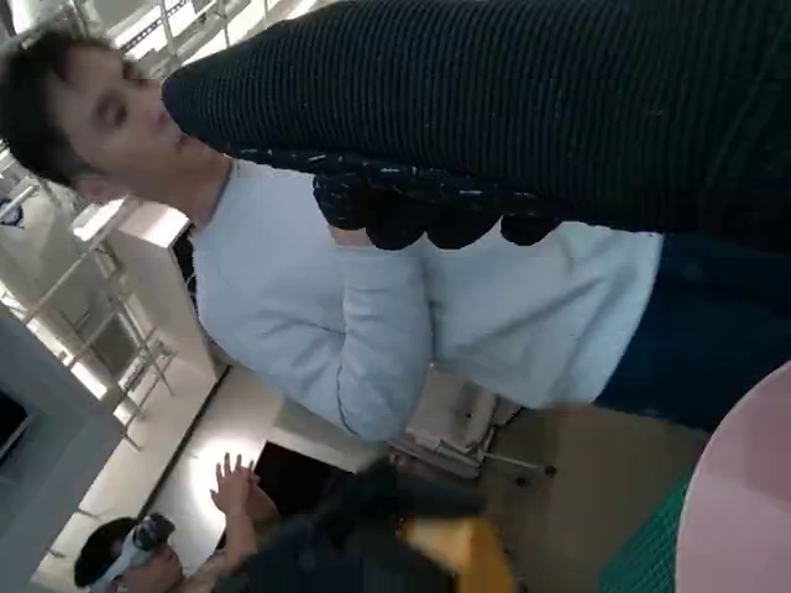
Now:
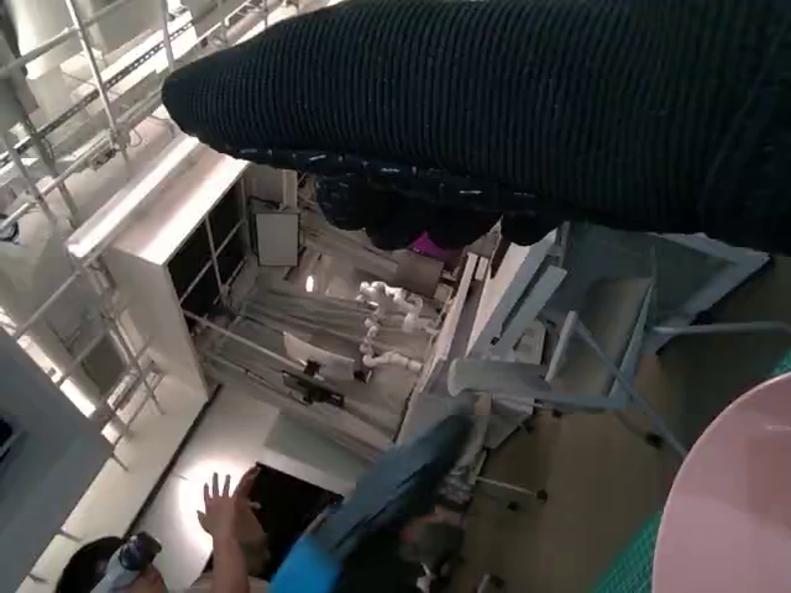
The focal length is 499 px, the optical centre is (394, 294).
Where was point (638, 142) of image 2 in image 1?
on the gripper
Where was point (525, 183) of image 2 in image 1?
on the gripper
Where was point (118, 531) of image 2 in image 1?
[132, 510]
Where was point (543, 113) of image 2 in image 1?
on the gripper
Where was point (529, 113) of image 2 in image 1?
on the gripper
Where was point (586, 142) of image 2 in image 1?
on the gripper
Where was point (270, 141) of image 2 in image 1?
on the gripper
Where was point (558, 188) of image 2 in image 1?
on the gripper
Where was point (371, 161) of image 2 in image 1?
on the gripper
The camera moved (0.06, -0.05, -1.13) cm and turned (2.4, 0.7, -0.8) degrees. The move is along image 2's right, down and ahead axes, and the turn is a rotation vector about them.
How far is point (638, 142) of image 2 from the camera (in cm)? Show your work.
In image 1: it moves with the camera, so can't triangulate
Depth by eye ≈ 6.8 cm
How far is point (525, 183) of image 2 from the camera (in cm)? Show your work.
In image 1: it moves with the camera, so can't triangulate
Depth by eye ≈ 7.6 cm
